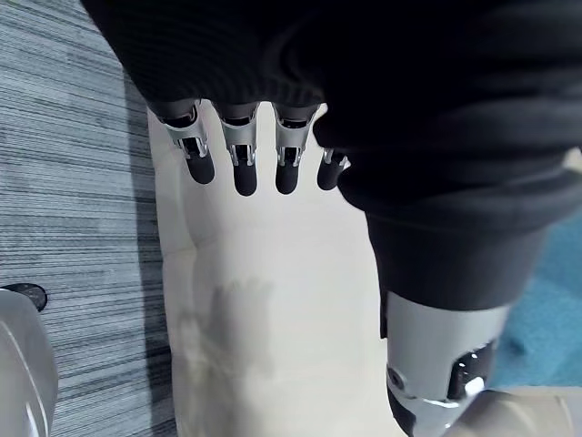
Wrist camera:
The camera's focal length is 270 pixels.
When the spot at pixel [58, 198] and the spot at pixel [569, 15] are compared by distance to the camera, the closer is the spot at pixel [569, 15].
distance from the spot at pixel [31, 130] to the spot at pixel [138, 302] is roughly 40 centimetres
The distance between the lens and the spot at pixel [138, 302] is 61 centimetres.
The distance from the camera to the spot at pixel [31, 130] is 53 centimetres.
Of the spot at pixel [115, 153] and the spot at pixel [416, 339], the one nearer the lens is the spot at pixel [416, 339].
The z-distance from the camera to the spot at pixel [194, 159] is 15 centimetres.
